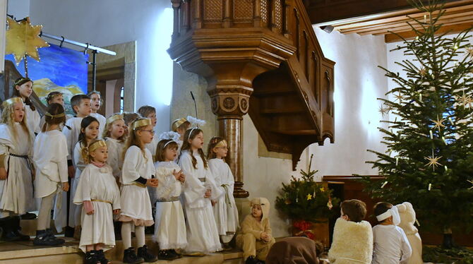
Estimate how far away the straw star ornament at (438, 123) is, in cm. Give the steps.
Edges: (433, 119), (443, 128)
Actual size ≈ 16.9 cm
Size in the image = √((443 - 433)² + (128 - 119)²) = 13 px
Focal length ≈ 580 px
Distance = focal length × actual size / size in the image = 580 × 16.9 / 13 = 754.0 cm
